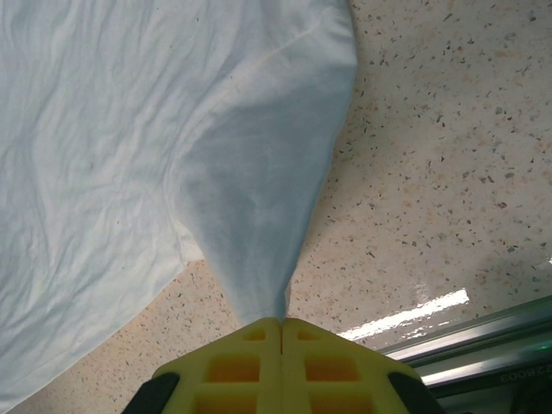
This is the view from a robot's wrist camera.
Question: Estimate, in the real 3D scene, the distance from the surface at (256, 46) to the surface at (523, 78). Answer in cm.
Answer: ~15.2 centimetres

Question: Does the camera see the surface at (523, 78) at a greater distance than the surface at (70, 101)?
Answer: no

Question: Checking: how far is the surface at (70, 101) from the surface at (80, 38)? Answer in cm.
Answer: ~5.9 centimetres

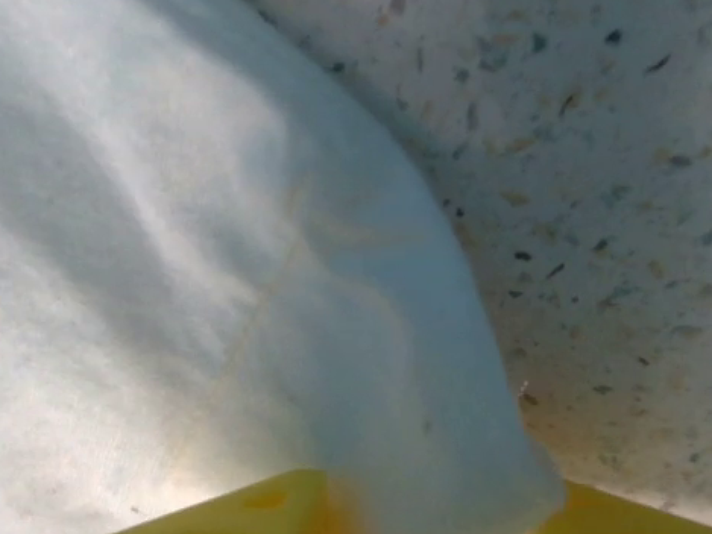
Question: Estimate, in the real 3D scene, the distance from the surface at (629, 487) to the surface at (91, 443). Answer in cm.
Answer: ~10.5 centimetres

Question: Does the camera see the surface at (413, 84) at a greater distance than the surface at (91, 443)?
Answer: no

Question: Checking: how far is the surface at (61, 29) from the surface at (560, 81)? Answer in cm.
Answer: ~7.4 centimetres

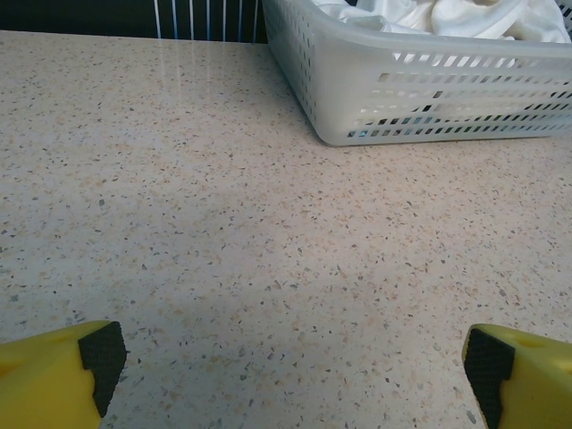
Question: Estimate, in the real 3D scene, the distance from the surface at (55, 147) to the surface at (206, 274). Answer in cm.
Answer: ~15.0 centimetres

Question: Does the camera see the surface at (536, 341) at a greater distance than the surface at (332, 105)?
Answer: no

Question: Checking: how far is the surface at (332, 105) from the surface at (536, 341)? Answer in cm.
Answer: ~20.4 centimetres

